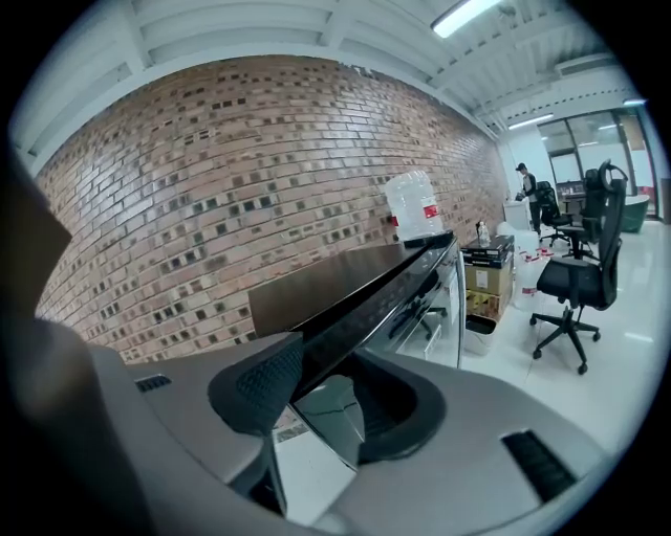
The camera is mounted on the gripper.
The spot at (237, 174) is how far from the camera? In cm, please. I'd say 59.3 cm.
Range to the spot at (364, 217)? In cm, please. Its depth is about 84.4 cm.
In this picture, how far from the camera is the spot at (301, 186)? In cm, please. Looks like 70.7 cm.
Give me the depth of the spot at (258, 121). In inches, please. Looks like 23.6 in.
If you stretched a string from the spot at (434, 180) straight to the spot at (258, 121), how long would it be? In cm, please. The distance is about 133.6 cm.
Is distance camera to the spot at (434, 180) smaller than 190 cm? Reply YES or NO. YES
